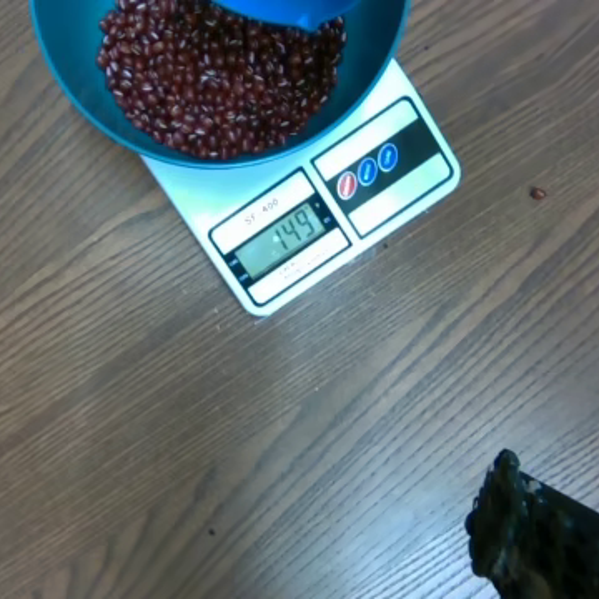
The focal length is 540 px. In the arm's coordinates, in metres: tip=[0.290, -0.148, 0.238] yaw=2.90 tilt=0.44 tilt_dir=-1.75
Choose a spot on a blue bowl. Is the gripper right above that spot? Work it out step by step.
Blue bowl: at (74, 55)
Going straight down, the gripper lands at: (239, 349)
Error right in the image ≈ -0.081 m
Error up in the image ≈ 0.151 m
Image right, in the arm's axes = (cos(yaw), sin(yaw)) = (cos(2.90), sin(2.90)) = (-0.971, 0.239)
Image up, in the arm's axes = (-sin(yaw), cos(yaw)) = (-0.239, -0.971)
Move = error right × image right + error up × image up = -0.081 × (-0.971, 0.239) + 0.151 × (-0.239, -0.971) = (0.043, -0.166) m
Target = tip + move = (0.290, -0.148) + (0.043, -0.166) = (0.333, -0.314) m
Distance to move = √(0.043² + (-0.166)²) = 0.171 m
Lined up (within 0.02 m)? 0.171 ≥ 0.02, so no
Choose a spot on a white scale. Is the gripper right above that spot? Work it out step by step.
White scale: at (285, 217)
Going straight down, the gripper lands at: (239, 349)
Error right in the image ≈ 0.026 m
Error up in the image ≈ 0.081 m
Image right, in the arm's axes = (cos(yaw), sin(yaw)) = (cos(2.90), sin(2.90)) = (-0.971, 0.239)
Image up, in the arm's axes = (-sin(yaw), cos(yaw)) = (-0.239, -0.971)
Move = error right × image right + error up × image up = 0.026 × (-0.971, 0.239) + 0.081 × (-0.239, -0.971) = (-0.045, -0.072) m
Target = tip + move = (0.290, -0.148) + (-0.045, -0.072) = (0.245, -0.220) m
Distance to move = √((-0.045)² + (-0.072)²) = 0.085 m
Lined up (within 0.02 m)? 0.085 ≥ 0.02, so no
